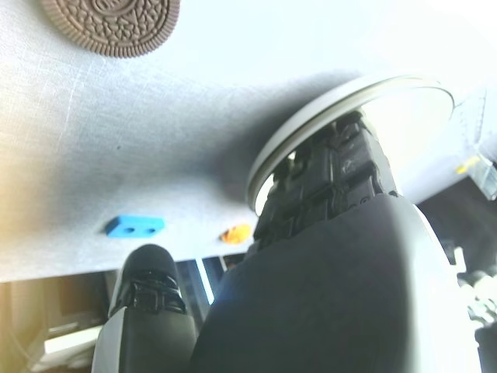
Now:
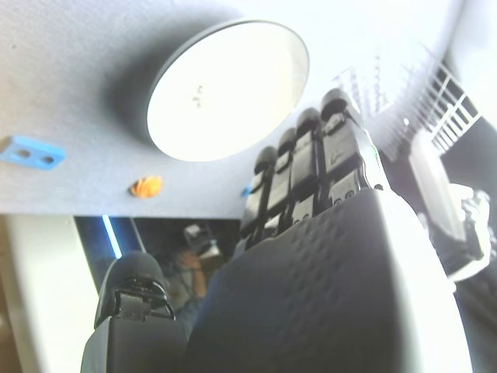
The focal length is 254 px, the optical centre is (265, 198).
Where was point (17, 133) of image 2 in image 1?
[123, 213]
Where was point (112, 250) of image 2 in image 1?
[199, 273]
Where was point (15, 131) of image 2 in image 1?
[121, 212]
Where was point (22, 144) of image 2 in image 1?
[127, 222]
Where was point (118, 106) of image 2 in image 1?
[217, 177]
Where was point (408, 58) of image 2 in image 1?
out of view
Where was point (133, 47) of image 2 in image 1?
[237, 123]
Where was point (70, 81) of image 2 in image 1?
[172, 165]
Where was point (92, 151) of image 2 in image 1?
[190, 215]
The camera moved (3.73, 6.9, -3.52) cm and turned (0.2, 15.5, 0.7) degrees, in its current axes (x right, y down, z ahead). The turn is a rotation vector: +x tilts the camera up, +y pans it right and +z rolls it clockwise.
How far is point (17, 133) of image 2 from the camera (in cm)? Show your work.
Match in image 1: (123, 213)
Lens distortion: too large to triangulate
Depth ≈ 20.7 cm
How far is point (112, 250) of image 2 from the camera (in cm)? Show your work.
Match in image 1: (199, 273)
Lens distortion: small
Corrected for the turn = (199, 273) rotated by (-0.2, -15.5, -0.7) degrees = (119, 284)
Shift in y = 284 - 250 = 34 px
Pixels from centre = 284 - 198 = 86 px
Depth = (focal length · move down - pixels from centre · move ahead) / shift = (254 · 6.9 - 86 · (-3.52)) / 34 = (1752.6 - (-302.72)) / 34 = 2055.32 / 34 = 60.5 cm
